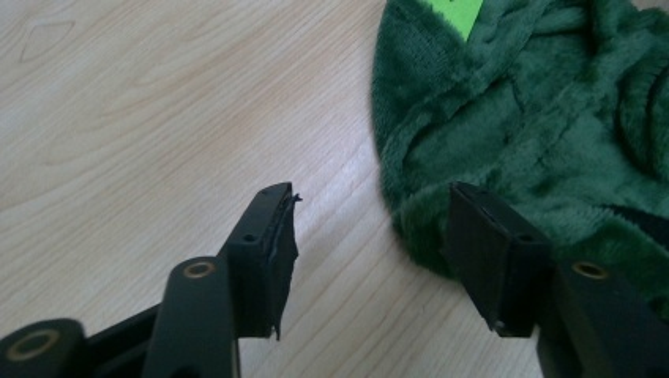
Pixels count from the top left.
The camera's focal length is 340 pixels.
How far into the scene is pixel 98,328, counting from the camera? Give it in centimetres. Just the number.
13.8

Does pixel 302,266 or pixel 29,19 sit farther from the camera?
pixel 29,19

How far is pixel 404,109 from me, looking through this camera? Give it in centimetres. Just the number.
15.3

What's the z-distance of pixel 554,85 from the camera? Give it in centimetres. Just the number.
15.3

